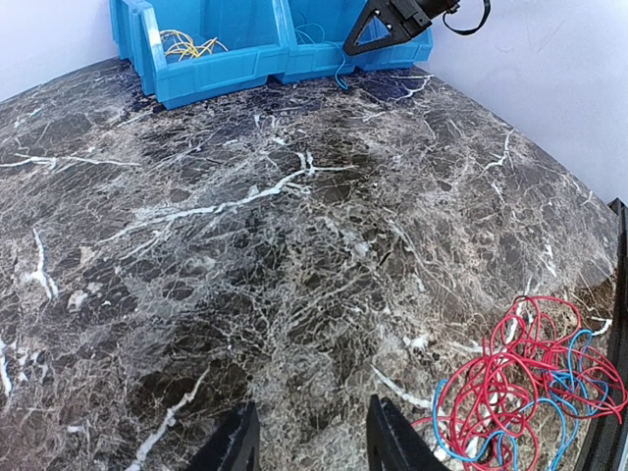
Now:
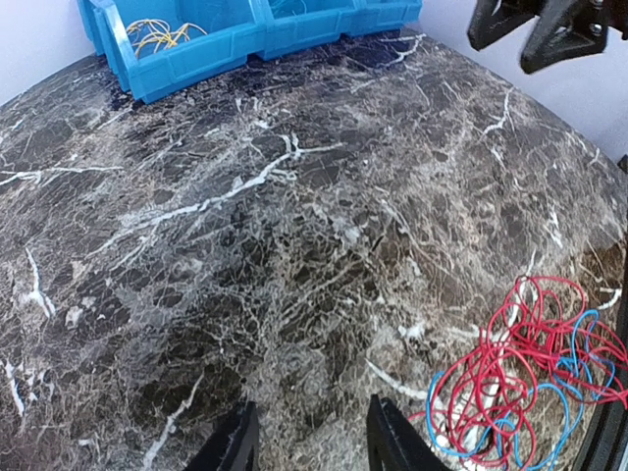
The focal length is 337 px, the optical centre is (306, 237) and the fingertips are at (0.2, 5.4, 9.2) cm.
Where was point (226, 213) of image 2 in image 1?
[241, 217]
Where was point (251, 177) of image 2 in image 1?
[267, 187]
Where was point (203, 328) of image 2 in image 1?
[212, 323]
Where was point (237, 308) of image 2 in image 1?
[247, 307]
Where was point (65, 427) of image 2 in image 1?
[54, 411]
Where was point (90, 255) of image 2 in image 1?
[101, 243]
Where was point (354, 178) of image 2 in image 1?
[364, 197]
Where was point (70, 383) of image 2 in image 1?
[65, 366]
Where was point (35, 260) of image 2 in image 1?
[42, 241]
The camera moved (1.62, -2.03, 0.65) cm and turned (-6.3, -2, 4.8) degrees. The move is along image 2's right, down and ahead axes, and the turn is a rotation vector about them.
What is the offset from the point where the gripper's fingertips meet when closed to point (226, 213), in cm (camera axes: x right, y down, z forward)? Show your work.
Match in image 1: (241, 217)
Lens distortion: small
Without the rotation = (241, 217) rotated by (6.3, 2, -4.8) degrees = (249, 185)
Shift in y = 185 − 213 = -28 px
Pixels from centre = 185 − 237 = -52 px
Depth = (focal length × move down − pixels from centre × move ahead) ÷ shift = (337 × (-2.03) − (-52) × 0.65) ÷ (-28) = (-684.11 − (-33.8)) ÷ (-28) = -650.31 ÷ (-28) = 23.2 cm
Right of the camera = (x − centre x) × depth ÷ focal length = (226 − 306) × 23.2 ÷ 337 = -5.5 cm
Down from the camera = (y − centre y) × depth ÷ focal length = (213 − 237) × 23.2 ÷ 337 = -1.7 cm
Offset = (right, down, depth) − fingertips = (-5.5, -1.7, 23.2) − (0.2, 5.4, 9.2) = (-5.7, -7.1, 14.0) cm
Between the fingers? no
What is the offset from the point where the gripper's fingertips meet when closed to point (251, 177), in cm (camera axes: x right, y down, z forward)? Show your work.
Match in image 1: (267, 187)
Lens distortion: small
Without the rotation = (267, 187) rotated by (6.3, 2, -4.8) degrees = (272, 152)
Shift in y = 152 − 177 = -25 px
Pixels from centre = 152 − 237 = -85 px
Depth = (focal length × move down − pixels from centre × move ahead) ÷ shift = (337 × (-2.03) − (-85) × 0.65) ÷ (-25) = (-684.11 − (-55.25)) ÷ (-25) = -628.86 ÷ (-25) = 25.2 cm
Right of the camera = (x − centre x) × depth ÷ focal length = (251 − 306) × 25.2 ÷ 337 = -4.1 cm
Down from the camera = (y − centre y) × depth ÷ focal length = (177 − 237) × 25.2 ÷ 337 = -4.5 cm
Offset = (right, down, depth) − fingertips = (-4.1, -4.5, 25.2) − (0.2, 5.4, 9.2) = (-4.3, -9.9, 16.0) cm
Between the fingers? no
